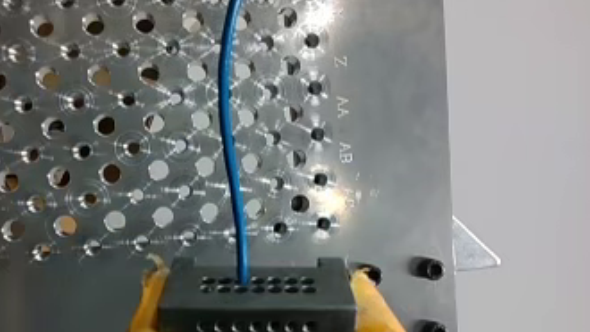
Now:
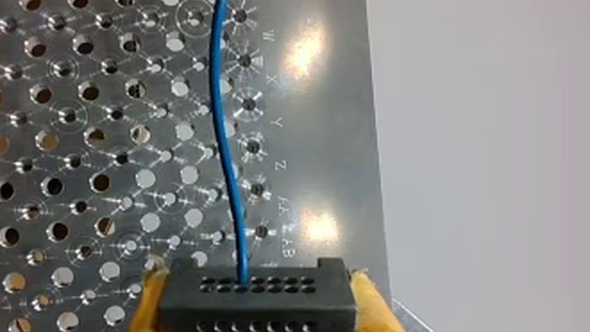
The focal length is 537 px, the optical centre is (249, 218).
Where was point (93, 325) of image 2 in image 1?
[141, 226]
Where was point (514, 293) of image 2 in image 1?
[576, 214]
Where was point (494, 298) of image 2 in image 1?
[556, 219]
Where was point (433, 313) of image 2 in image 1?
[492, 232]
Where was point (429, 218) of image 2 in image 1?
[493, 130]
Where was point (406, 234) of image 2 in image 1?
[468, 147]
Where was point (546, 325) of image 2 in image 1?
out of view
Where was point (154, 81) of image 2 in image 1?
out of view
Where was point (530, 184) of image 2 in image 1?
out of view
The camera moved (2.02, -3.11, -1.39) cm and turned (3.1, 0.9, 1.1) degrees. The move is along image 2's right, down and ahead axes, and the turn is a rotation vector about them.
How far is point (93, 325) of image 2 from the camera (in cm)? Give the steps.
In image 1: (141, 226)
Lens distortion: small
Without the rotation = (141, 226) rotated by (-3.1, -0.9, -1.1) degrees = (132, 257)
Shift in y = 257 - 325 = -68 px
Pixels from centre = 257 - 218 = 39 px
Depth = (focal length * move down - pixels from centre * move ahead) / shift = (537 * (-3.11) - 39 * (-1.39)) / (-68) = (-1670.07 - (-54.21)) / (-68) = -1615.86 / (-68) = 23.8 cm
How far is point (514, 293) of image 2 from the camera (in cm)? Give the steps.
In image 1: (576, 214)
Lens distortion: small
Without the rotation = (576, 214) rotated by (-3.1, -0.9, -1.1) degrees = (565, 237)
Shift in y = 237 - 293 = -56 px
Pixels from centre = 237 - 218 = 19 px
Depth = (focal length * move down - pixels from centre * move ahead) / shift = (537 * (-3.11) - 19 * (-1.39)) / (-56) = (-1670.07 - (-26.41)) / (-56) = -1643.66 / (-56) = 29.4 cm
